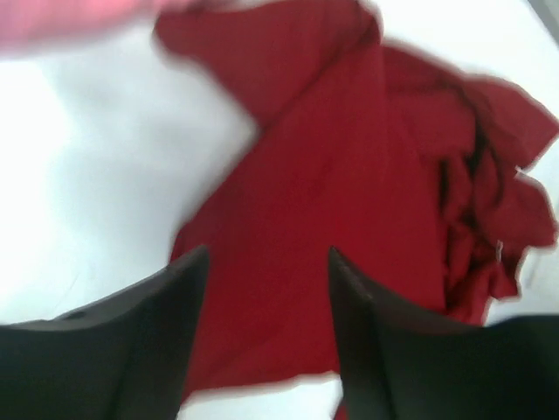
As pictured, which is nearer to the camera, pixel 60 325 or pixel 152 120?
pixel 60 325

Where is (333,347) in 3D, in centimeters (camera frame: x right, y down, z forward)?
(1.6, 4.0, 10.2)

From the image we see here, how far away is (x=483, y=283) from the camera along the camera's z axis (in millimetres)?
419

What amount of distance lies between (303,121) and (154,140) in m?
0.102

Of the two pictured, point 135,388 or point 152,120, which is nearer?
point 135,388

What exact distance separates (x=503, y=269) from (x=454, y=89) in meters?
0.245

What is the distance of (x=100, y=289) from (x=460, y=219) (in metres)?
0.362

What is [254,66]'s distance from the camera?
9.23 inches

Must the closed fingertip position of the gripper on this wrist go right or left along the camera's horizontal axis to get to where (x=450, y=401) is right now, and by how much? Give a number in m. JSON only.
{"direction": "right", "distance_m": 0.026}

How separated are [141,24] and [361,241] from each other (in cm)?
24.3

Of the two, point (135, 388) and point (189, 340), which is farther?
point (189, 340)

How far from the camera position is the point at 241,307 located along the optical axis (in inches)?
11.00

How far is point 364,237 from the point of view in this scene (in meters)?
0.325

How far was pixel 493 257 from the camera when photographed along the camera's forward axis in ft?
1.369

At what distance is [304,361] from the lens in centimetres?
33.3

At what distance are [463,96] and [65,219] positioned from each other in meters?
0.350

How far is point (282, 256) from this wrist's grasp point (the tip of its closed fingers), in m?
0.135

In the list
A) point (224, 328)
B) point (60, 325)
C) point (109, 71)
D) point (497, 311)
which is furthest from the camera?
point (497, 311)

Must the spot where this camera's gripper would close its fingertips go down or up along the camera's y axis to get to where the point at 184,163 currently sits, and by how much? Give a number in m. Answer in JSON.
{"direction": "up", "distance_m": 0.050}

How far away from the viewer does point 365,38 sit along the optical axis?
0.862 ft

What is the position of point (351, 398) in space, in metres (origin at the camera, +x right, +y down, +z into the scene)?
(0.017, 0.044, 0.080)

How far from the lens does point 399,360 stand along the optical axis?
0.163 ft

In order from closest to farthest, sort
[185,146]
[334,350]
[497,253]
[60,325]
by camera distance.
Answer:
1. [60,325]
2. [334,350]
3. [185,146]
4. [497,253]

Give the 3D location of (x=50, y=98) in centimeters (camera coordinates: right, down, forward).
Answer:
(-12.5, -6.2, 18.4)

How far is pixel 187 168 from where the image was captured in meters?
0.231

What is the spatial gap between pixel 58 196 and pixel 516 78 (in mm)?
475

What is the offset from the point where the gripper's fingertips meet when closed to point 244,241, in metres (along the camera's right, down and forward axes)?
(-0.021, 0.005, 0.111)
